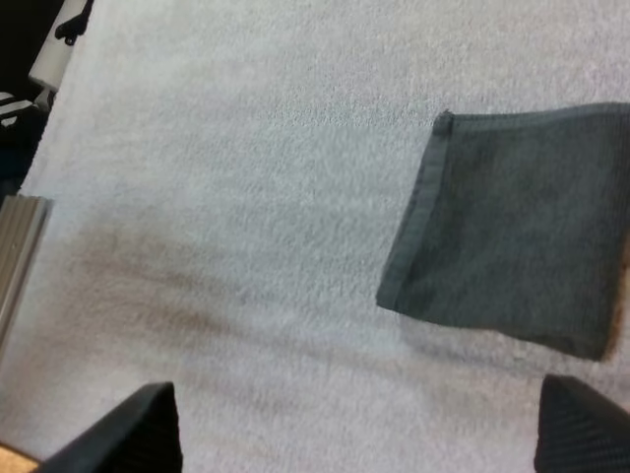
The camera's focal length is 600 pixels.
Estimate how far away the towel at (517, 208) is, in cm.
41.4
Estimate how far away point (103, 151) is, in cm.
67.9
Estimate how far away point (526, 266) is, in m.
0.390
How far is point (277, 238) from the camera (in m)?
0.508
